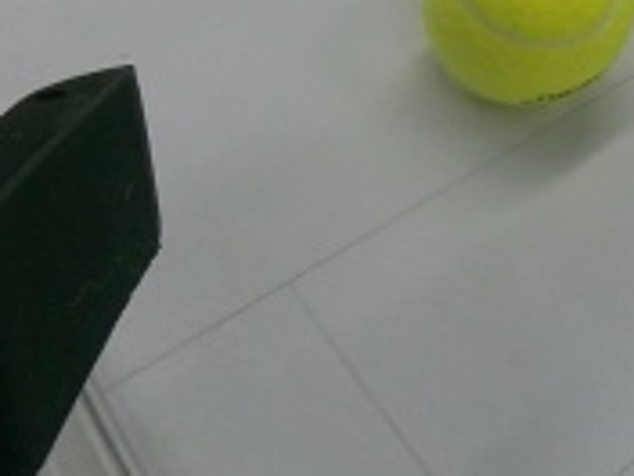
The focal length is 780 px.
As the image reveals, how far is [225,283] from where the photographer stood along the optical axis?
220 millimetres

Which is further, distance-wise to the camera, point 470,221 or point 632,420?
point 470,221

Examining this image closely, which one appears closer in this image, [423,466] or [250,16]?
[423,466]

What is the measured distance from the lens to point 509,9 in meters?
0.20

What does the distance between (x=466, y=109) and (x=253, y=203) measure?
0.07 meters

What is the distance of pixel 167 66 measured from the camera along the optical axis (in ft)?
0.87

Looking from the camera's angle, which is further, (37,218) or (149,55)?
(149,55)

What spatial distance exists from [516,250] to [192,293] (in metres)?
0.09

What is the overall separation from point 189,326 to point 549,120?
5.01 inches

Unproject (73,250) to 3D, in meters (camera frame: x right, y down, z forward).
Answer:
(-0.024, 0.001, 0.084)

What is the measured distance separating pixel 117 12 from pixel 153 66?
0.102 ft

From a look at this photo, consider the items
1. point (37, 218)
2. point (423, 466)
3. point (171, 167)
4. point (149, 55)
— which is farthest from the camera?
point (149, 55)

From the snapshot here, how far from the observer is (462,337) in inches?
8.16

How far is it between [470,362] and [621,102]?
0.11 metres

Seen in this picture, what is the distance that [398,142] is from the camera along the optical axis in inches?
9.55

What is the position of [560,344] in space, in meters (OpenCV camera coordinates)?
(0.065, 0.029, 0.205)

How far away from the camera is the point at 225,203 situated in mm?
234

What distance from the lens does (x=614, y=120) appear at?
243 mm

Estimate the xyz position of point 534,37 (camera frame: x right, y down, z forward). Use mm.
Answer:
(60, -55, 206)

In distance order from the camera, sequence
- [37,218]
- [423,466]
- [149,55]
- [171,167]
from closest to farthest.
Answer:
[37,218] → [423,466] → [171,167] → [149,55]

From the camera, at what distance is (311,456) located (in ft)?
0.64

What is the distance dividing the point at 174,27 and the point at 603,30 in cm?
14.5

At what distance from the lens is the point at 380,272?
0.22 metres
